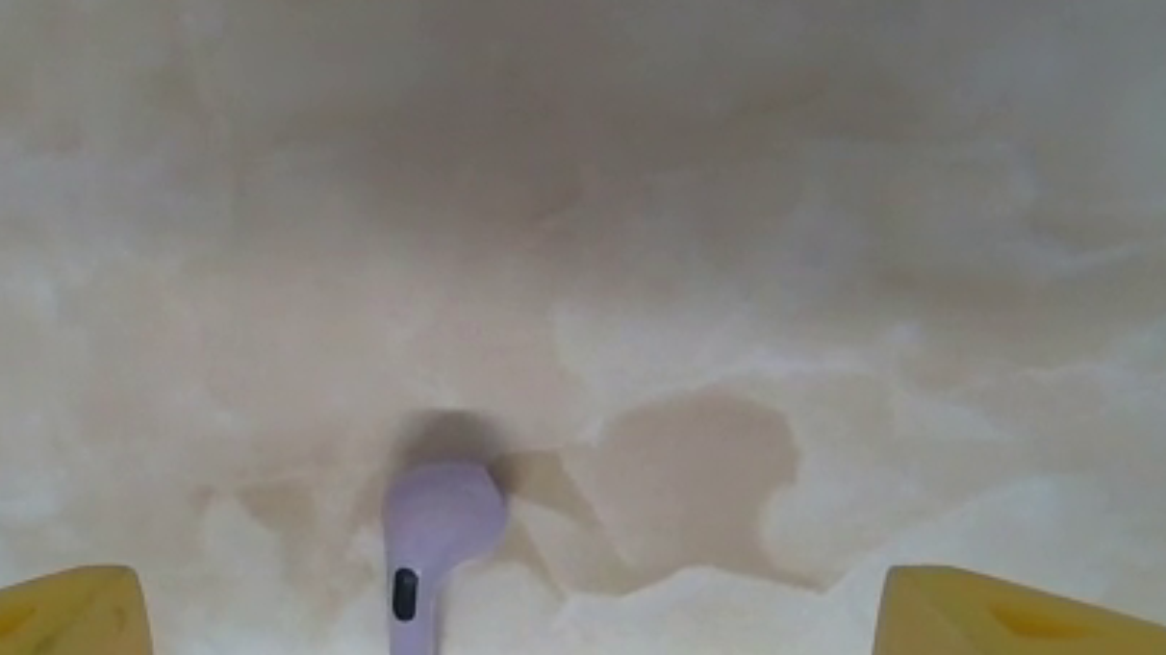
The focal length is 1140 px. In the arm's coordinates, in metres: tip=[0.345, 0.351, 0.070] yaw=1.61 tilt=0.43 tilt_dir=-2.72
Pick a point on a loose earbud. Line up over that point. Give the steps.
Loose earbud: pixel (437, 564)
Spot straight below the gripper: (586, 436)
Offset right in the image ≈ -0.018 m
Offset up in the image ≈ -0.014 m
Image right, in the arm's axes = (cos(yaw), sin(yaw)) = (cos(1.61), sin(1.61)) = (-0.039, 0.999)
Image up, in the arm's axes = (-sin(yaw), cos(yaw)) = (-0.999, -0.039)
Move = offset right * image right + offset up * image up = -0.018 * (-0.039, 0.999) + (-0.014) * (-0.999, -0.039) = (0.015, -0.017) m
Goal = tip + move = (0.345, 0.351) + (0.015, -0.017) = (0.360, 0.334) m
Distance to move = sqrt(0.015^2 + (-0.017)^2) = 0.023 m
Lined up to begin with (within 0.02 m)? 0.023 >= 0.02, so no
